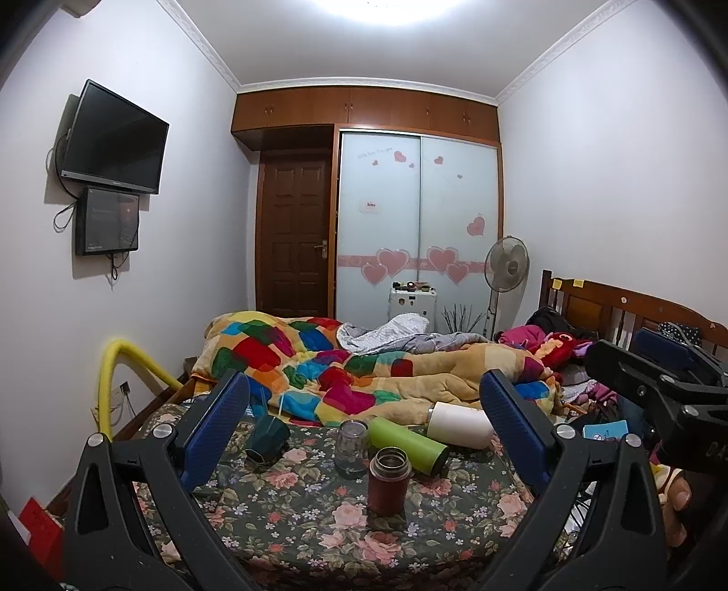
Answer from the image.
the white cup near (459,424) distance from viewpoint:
0.48 metres
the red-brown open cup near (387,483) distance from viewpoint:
0.32 metres
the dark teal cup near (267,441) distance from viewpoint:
0.44 metres
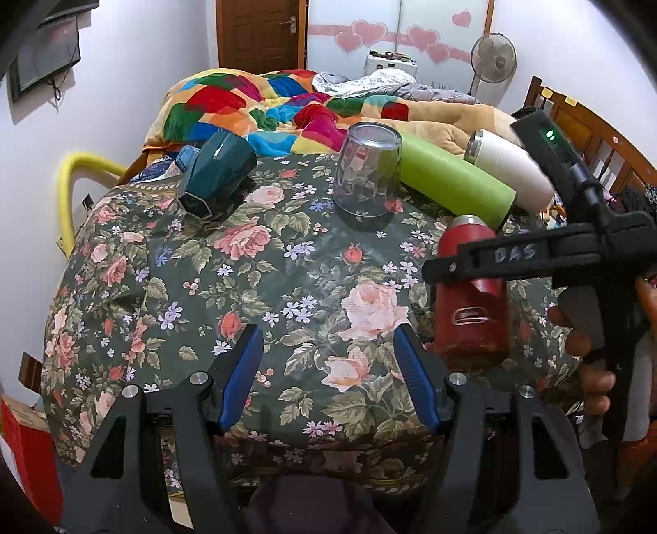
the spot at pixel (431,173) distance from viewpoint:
0.25 metres
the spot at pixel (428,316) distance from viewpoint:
0.20 metres
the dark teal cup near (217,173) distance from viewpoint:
0.23 metres
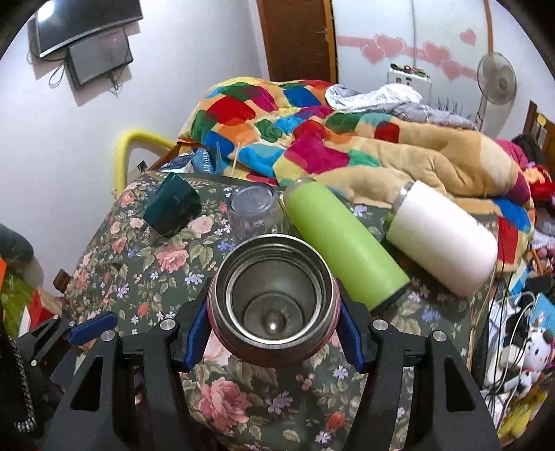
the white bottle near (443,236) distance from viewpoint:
0.16 metres
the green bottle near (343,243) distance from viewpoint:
0.20 metres
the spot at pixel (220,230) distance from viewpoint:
0.31 metres
